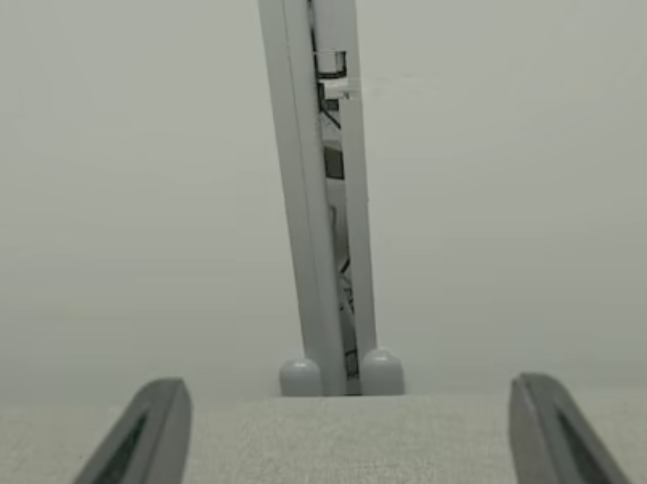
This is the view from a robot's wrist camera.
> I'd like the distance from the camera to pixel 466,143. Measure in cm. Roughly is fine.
~64 cm
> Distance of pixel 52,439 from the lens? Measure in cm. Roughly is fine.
~40 cm
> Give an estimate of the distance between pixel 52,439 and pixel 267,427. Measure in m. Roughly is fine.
~0.11 m
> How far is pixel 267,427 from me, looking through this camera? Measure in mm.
~401 mm
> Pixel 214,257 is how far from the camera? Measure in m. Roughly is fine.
~0.68 m
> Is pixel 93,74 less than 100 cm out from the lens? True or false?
true
